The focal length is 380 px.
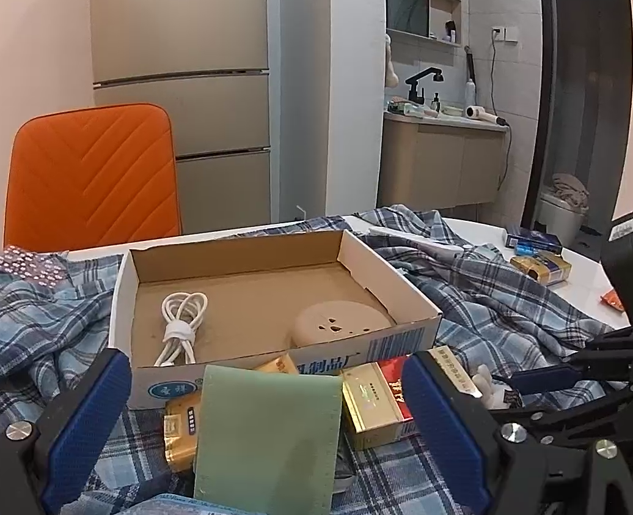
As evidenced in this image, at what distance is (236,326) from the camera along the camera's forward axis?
1.041 feet

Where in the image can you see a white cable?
(179, 319)

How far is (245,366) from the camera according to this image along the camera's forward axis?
225 millimetres

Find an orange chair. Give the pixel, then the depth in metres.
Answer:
[94, 172], 0.574 metres

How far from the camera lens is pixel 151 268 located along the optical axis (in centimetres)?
36.1

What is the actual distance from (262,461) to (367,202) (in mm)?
1398

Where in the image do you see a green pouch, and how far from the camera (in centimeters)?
(268, 454), 16.6 centimeters

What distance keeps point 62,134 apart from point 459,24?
2.178m

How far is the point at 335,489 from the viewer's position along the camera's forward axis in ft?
0.588

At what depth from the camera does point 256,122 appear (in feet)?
3.586

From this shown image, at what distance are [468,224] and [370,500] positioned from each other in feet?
1.663

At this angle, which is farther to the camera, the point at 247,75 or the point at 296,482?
the point at 247,75

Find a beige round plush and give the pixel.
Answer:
(341, 322)

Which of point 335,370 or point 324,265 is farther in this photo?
point 324,265

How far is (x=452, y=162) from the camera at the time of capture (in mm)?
1608

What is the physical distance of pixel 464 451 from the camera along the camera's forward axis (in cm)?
7.2

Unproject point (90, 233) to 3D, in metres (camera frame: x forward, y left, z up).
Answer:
(0.599, 0.413, 0.043)

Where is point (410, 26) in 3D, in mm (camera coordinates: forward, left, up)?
(1667, -538, 1195)

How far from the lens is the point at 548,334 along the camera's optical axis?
0.308 metres

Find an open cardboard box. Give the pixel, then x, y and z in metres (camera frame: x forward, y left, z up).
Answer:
[412, 340], at (0.279, -0.075, -0.064)

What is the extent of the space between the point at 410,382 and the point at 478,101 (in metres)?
2.324

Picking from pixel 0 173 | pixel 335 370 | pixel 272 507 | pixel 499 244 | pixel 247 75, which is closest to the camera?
pixel 272 507
